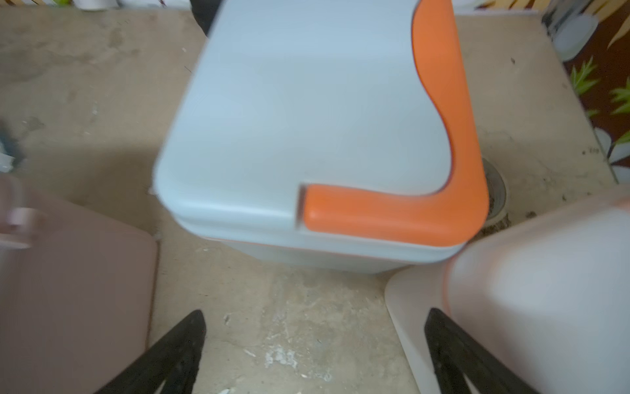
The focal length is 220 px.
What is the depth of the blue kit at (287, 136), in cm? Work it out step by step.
Physical span ≈ 14.5 cm
Opposite edges: (167, 136), (477, 136)
Span in the image = 477 - 167 = 310 px
Depth = focal length × physical span / span in the image = 220 × 14.5 / 310 = 10.3 cm
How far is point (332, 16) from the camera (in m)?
0.132
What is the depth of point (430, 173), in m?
0.093
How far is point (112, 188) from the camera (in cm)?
27.0
